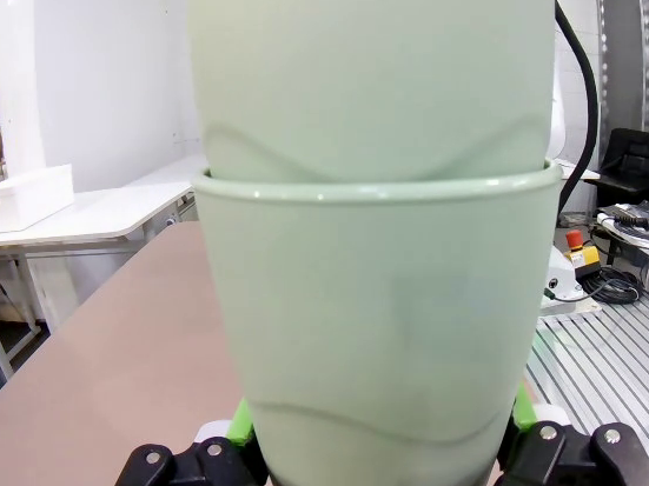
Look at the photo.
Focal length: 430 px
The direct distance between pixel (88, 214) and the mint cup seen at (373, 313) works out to 1348 mm.
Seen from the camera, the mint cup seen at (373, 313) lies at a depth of 68 mm.
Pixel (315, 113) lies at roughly 61 mm from the camera.
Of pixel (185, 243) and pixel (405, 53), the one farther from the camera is pixel (185, 243).
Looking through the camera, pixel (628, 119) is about 2750 mm away.
